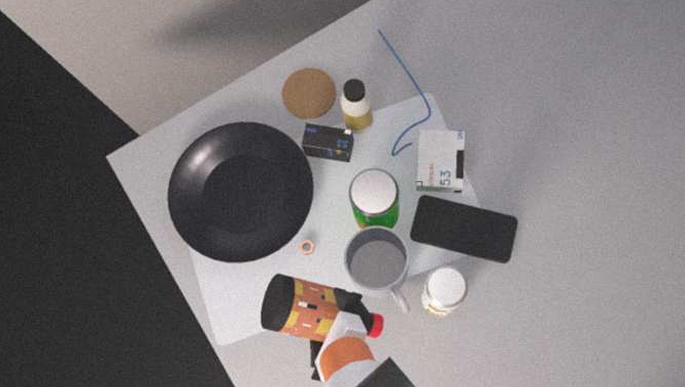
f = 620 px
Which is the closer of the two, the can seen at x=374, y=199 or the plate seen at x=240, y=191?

the can

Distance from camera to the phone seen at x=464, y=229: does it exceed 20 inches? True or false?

true

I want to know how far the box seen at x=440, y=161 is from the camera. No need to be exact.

36 inches

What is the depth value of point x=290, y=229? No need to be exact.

36 inches

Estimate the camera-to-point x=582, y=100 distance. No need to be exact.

37 inches

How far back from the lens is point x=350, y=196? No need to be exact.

32 inches

